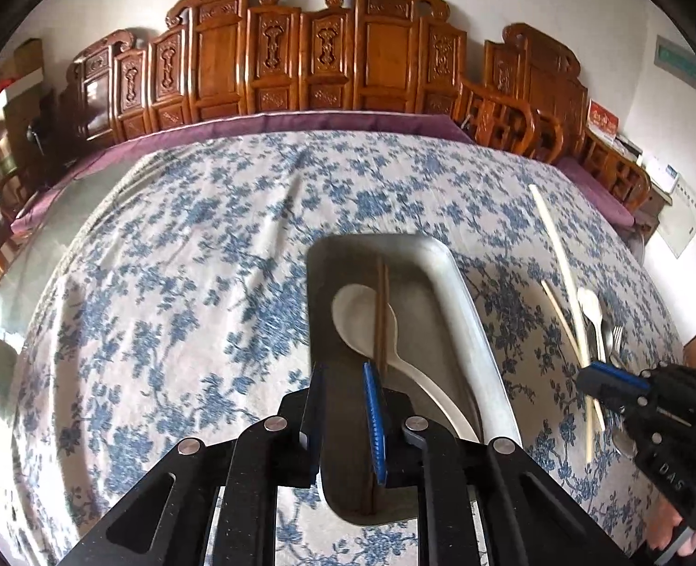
Camera-to-surface at (x=523, y=334) range? About 24.2 centimeters.
Seen from the camera, which is farther off, the blue-flowered tablecloth at (x=185, y=270) or the metal tray at (x=467, y=317)? the blue-flowered tablecloth
depth of the dark chopstick at (x=382, y=317) Looks like 21.6 centimeters.
Tell me the distance from the viewpoint to the surface at (x=406, y=240). I'd say 24.0 centimeters.
Please report the distance between the lens and the surface at (x=285, y=332). The depth is 23.2 centimeters.
So which is further, the surface at (x=474, y=433) or the surface at (x=512, y=283)? I'd go with the surface at (x=512, y=283).
Any idea how far the metal tray at (x=467, y=317) is from the dark chopstick at (x=382, y=317)? Just about 6.6 centimeters.
Need depth of the surface at (x=360, y=462) from the camera. 16.5 centimeters or so.
